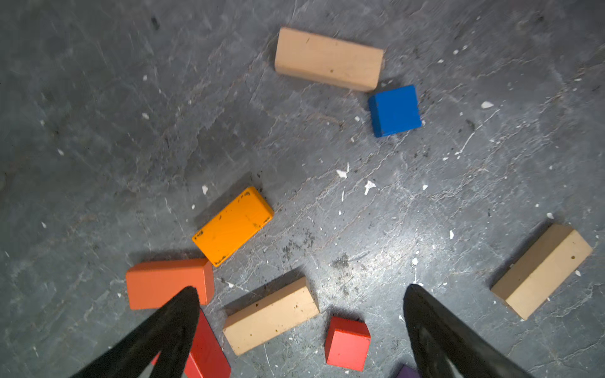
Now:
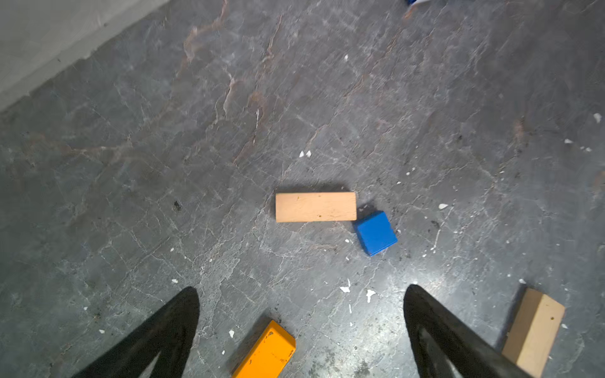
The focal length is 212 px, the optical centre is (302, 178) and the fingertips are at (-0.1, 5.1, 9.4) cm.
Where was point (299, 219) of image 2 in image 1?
[304, 69]
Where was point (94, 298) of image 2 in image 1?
[52, 113]
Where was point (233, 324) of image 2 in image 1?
[208, 180]
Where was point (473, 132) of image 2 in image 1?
[561, 15]
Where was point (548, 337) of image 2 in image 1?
[559, 277]
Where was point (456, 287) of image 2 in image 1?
[471, 203]
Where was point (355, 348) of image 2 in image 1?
[339, 238]
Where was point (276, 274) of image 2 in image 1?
[265, 137]
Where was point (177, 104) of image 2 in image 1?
out of view
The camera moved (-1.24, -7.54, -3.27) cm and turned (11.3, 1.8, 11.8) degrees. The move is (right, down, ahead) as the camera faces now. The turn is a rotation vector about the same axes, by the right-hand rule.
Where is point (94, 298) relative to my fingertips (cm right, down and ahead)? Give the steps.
Match in image 1: (52, 113)
Lens distortion: small, but non-square pixels can throw off triangulation
Depth ≈ 19.2 cm
Right of the camera ≈ -18.8 cm
Down from the camera ≈ 10.2 cm
Offset = (right, down, depth) - fingertips = (-18.8, 10.2, 19.2) - (-0.1, 5.1, 9.4) = (-18.7, 5.1, 9.8) cm
If I closed now, would that point be between the fingertips? no
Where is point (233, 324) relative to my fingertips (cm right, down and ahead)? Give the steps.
Match in image 1: (208, 180)
Lens distortion: small, but non-square pixels can throw off triangulation
Depth ≈ 19.5 cm
Right of the camera ≈ -6.3 cm
Down from the camera ≈ 12.6 cm
Offset = (right, down, depth) - fingertips = (-6.3, 12.6, 19.5) - (-0.1, 5.1, 9.4) = (-6.2, 7.5, 10.1) cm
If I closed now, would that point be between the fingertips? no
